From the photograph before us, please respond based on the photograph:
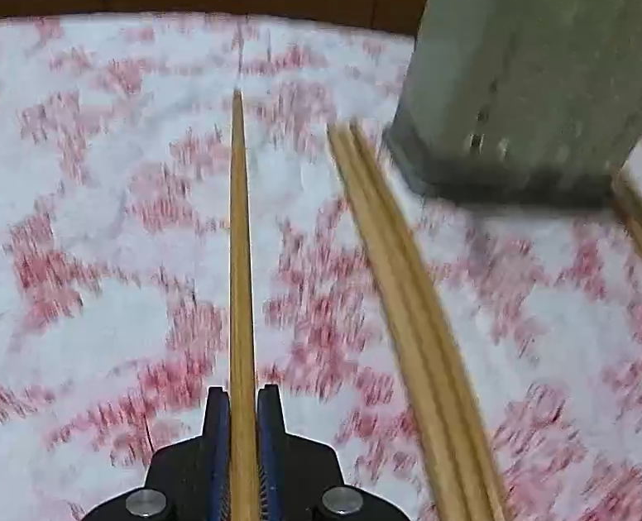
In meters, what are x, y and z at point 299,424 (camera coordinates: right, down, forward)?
(-0.005, 0.048, 0.144)

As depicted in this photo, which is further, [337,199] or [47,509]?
[337,199]

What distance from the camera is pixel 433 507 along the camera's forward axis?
0.135m

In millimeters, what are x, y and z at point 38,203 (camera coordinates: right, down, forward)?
(-110, -23, 178)

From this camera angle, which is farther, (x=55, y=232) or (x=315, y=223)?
(x=315, y=223)

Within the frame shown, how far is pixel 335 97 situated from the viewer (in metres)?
0.275

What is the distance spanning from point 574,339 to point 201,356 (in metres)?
0.148

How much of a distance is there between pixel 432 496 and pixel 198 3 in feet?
4.593

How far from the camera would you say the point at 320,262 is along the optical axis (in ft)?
0.620

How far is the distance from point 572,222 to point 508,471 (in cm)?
15.3

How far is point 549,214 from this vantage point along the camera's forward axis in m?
0.247

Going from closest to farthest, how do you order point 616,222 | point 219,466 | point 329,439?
point 219,466 < point 329,439 < point 616,222

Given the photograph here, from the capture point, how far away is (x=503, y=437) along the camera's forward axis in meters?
0.155

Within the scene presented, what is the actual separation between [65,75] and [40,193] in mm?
102

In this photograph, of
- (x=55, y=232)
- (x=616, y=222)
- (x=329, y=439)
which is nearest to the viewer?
(x=329, y=439)

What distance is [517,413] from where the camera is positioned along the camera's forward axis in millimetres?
162

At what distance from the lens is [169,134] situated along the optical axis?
22.3 centimetres

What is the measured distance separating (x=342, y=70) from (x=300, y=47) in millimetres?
36

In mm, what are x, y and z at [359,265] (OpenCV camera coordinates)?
(15, 2, 192)

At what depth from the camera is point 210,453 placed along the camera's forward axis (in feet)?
0.300

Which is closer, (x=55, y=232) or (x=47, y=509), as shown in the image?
(x=47, y=509)

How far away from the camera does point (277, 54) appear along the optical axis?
299 millimetres

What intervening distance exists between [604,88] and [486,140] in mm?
66
